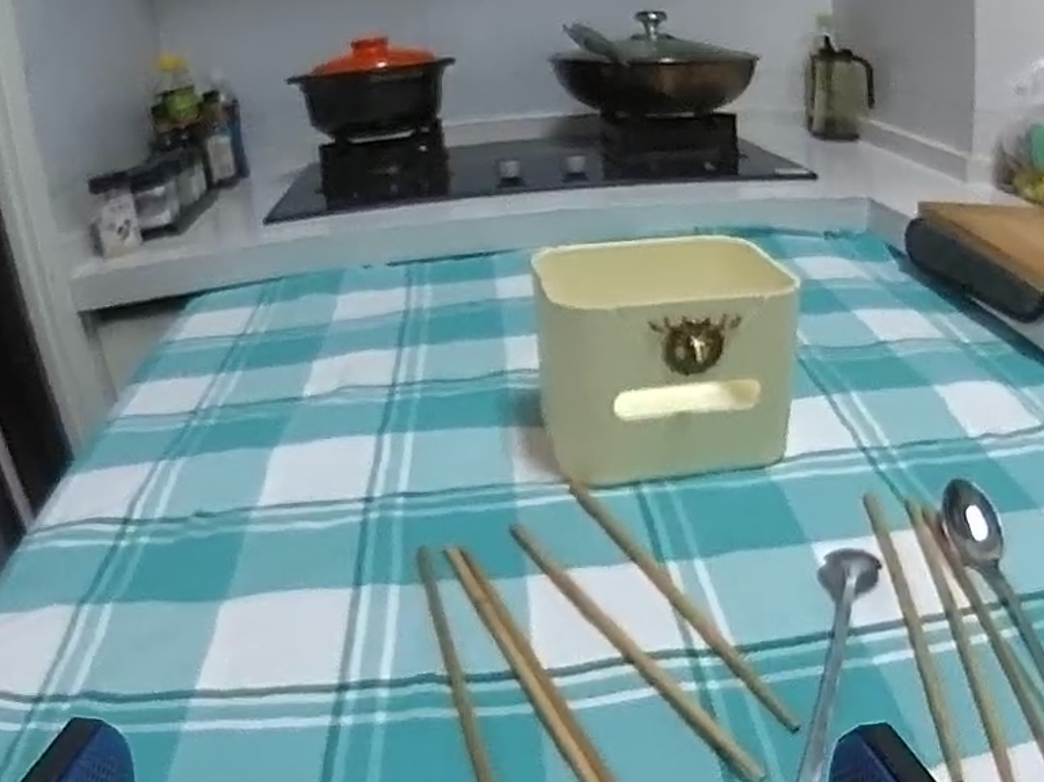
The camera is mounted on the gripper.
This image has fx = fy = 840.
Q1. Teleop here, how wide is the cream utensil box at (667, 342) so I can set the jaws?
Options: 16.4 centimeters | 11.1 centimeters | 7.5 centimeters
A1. 16.4 centimeters

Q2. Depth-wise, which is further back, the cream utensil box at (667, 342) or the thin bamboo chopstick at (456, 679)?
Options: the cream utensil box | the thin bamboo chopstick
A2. the cream utensil box

